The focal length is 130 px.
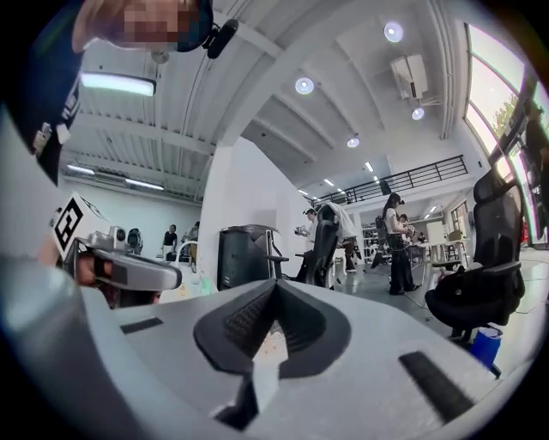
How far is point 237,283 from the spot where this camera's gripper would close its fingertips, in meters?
1.332

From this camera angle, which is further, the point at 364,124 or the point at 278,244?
the point at 364,124

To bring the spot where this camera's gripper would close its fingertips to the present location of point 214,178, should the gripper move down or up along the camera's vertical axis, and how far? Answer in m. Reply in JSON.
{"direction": "up", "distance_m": 0.569}

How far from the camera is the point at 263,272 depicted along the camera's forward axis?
133.6cm

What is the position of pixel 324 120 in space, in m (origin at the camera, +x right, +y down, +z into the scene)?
(2.105, -4.103, 4.665)

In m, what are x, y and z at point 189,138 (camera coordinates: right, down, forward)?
(-1.549, -1.370, 1.850)

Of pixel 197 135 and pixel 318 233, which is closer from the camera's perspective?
pixel 318 233

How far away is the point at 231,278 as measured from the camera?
1257mm

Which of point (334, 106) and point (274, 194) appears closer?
point (274, 194)

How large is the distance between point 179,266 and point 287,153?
6.579 metres

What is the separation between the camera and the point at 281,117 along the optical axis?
461.6cm

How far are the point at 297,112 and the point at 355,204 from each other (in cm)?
449.3

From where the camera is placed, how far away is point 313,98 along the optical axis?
3776 millimetres

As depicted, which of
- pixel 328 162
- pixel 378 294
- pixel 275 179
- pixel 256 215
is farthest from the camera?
pixel 328 162

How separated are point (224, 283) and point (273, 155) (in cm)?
645.2

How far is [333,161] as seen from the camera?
613.1 cm

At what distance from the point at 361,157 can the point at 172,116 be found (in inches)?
267.51

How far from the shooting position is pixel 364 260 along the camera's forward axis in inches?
182.46

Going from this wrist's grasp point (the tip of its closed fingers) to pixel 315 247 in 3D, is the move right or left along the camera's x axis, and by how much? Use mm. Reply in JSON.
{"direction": "right", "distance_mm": 293}

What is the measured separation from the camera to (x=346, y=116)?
13.164 feet

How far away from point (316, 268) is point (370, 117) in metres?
6.285

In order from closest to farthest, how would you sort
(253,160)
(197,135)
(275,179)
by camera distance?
(197,135)
(253,160)
(275,179)

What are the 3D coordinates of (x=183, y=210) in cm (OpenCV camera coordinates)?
(-320.1, -19.0, 389.9)

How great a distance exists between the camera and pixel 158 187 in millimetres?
2864

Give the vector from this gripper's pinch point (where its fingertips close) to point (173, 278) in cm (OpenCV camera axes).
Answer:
(-10.3, 1.5, 0.2)

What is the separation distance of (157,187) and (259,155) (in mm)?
3088

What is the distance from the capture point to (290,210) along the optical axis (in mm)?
2463
